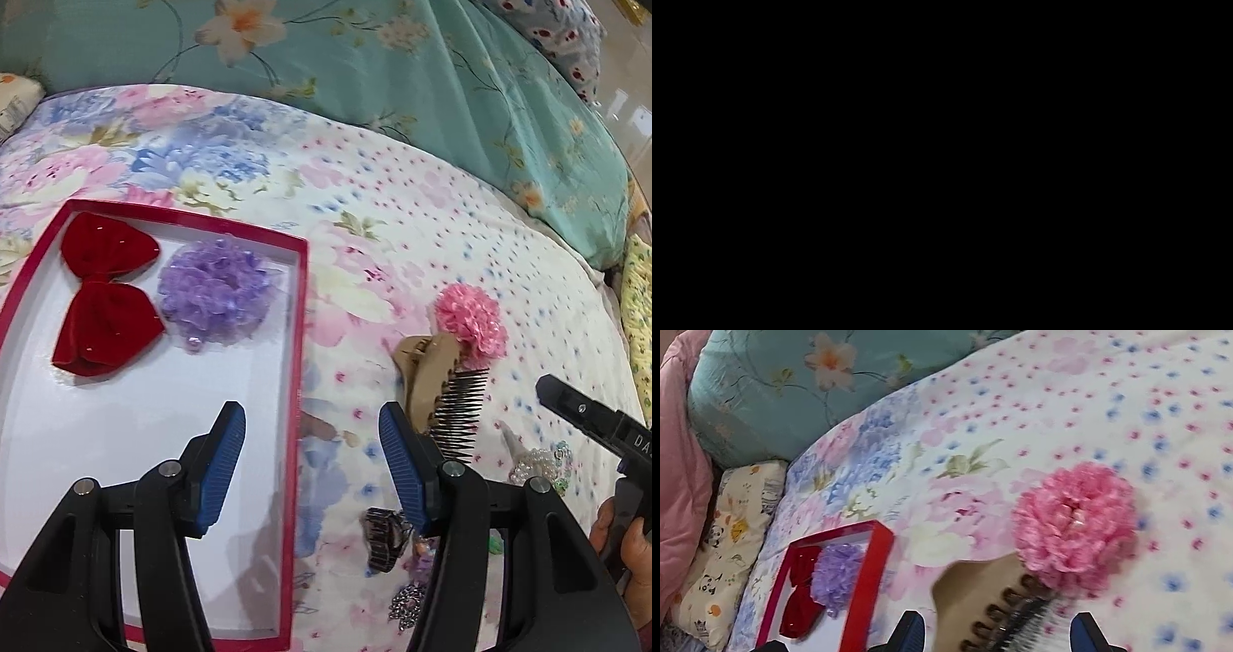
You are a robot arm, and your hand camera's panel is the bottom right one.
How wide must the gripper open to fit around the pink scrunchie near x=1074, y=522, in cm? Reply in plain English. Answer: Measured across, the pink scrunchie near x=1074, y=522 comes to 8.2 cm.
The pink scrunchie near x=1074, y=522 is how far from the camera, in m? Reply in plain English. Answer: The depth of the pink scrunchie near x=1074, y=522 is 0.189 m.
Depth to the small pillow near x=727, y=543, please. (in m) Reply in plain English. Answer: In this image, the depth of the small pillow near x=727, y=543 is roughly 0.532 m.
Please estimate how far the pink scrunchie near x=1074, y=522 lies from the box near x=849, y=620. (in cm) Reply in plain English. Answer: A string stretched from the pink scrunchie near x=1074, y=522 to the box near x=849, y=620 would measure 20.4 cm.
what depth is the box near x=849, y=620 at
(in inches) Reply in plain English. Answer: In this image, the depth of the box near x=849, y=620 is roughly 9.9 in.
